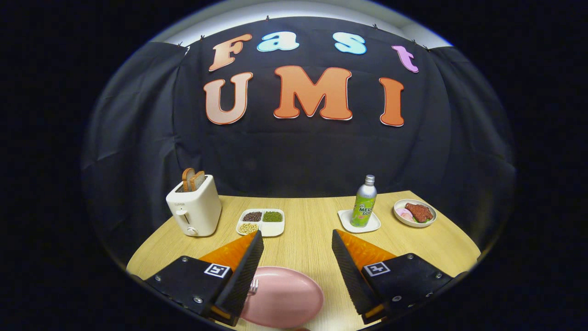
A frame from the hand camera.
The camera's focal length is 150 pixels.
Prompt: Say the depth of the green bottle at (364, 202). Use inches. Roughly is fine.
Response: About 16 inches.

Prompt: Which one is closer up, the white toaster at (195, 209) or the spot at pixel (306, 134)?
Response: The white toaster at (195, 209).

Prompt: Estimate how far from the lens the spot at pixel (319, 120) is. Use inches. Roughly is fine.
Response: About 26 inches.

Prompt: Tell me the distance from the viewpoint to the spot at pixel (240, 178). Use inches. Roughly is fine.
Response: About 31 inches.

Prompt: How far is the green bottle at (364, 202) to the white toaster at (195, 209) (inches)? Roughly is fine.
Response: About 19 inches.

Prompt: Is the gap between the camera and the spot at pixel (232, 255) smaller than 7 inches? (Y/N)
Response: Y.

